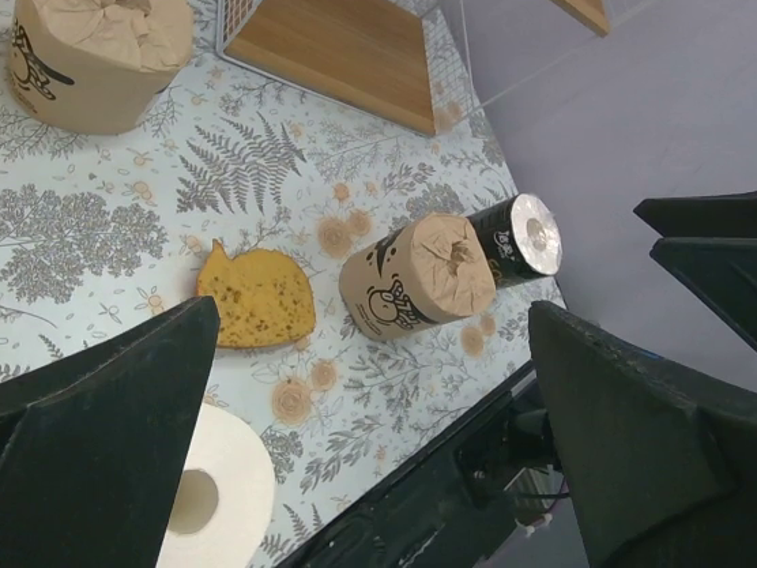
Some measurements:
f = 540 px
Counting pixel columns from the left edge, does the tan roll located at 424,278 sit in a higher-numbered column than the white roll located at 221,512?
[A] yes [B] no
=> [A] yes
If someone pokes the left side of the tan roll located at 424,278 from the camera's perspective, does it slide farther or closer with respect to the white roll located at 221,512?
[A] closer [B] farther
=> [B] farther
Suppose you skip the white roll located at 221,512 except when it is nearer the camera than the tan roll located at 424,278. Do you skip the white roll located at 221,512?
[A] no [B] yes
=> [A] no
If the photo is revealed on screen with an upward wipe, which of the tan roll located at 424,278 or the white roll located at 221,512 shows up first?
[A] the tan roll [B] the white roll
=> [B] the white roll
